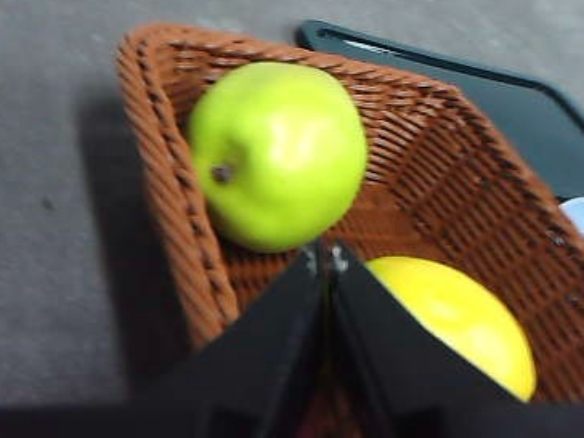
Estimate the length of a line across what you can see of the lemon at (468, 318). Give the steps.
Actual size ≈ 6.2 cm
Edges: (388, 257), (535, 369)
Size in the image = √((535 - 388)² + (369 - 257)²) = 185 px
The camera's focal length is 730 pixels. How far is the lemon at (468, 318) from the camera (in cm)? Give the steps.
Depth = focal length × actual size / size in the image = 730 × 6.2 / 185 = 24.5 cm
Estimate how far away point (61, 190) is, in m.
0.296
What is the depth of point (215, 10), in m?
0.488
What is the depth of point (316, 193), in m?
0.264
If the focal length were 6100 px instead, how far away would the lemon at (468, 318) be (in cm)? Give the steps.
Depth = focal length × actual size / size in the image = 6100 × 6.2 / 185 = 204.4 cm
